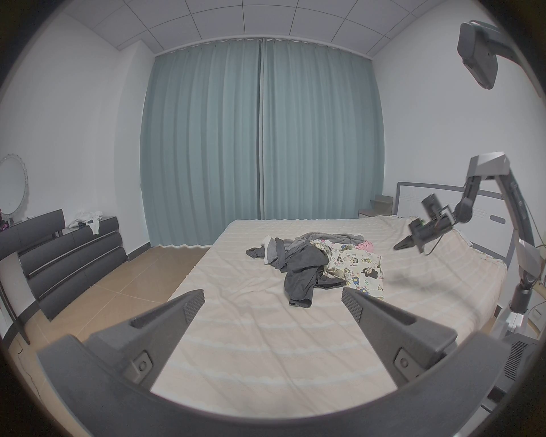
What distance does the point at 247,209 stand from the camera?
1.70 m

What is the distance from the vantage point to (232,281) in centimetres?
54.1

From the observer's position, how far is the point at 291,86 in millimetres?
1398

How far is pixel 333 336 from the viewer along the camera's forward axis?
0.29m

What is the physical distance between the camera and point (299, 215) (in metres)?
1.76

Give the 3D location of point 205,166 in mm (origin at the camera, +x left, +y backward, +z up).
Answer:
(776, -1569, 597)

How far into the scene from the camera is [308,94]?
1.43 m

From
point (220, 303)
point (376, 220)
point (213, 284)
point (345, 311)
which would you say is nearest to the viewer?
point (345, 311)

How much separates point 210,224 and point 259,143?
111.8 centimetres

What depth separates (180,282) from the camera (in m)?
1.10

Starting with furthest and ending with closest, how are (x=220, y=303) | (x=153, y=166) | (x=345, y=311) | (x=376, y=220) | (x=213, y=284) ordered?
1. (x=153, y=166)
2. (x=376, y=220)
3. (x=213, y=284)
4. (x=220, y=303)
5. (x=345, y=311)

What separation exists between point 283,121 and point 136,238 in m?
2.32

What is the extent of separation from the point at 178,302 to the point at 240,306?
411 millimetres

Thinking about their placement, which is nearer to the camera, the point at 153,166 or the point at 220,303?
the point at 220,303

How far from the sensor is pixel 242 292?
0.48 meters

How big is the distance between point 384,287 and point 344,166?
1589 mm

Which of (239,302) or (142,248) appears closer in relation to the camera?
(239,302)

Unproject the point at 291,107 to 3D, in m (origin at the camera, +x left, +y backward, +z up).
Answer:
(-0.226, -1.464, 1.292)

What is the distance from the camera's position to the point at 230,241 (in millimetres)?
948

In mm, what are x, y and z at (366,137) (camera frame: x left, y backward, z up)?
(-1267, -1598, 1081)

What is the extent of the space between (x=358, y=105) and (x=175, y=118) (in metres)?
2.35

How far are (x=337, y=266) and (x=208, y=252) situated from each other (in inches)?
26.37
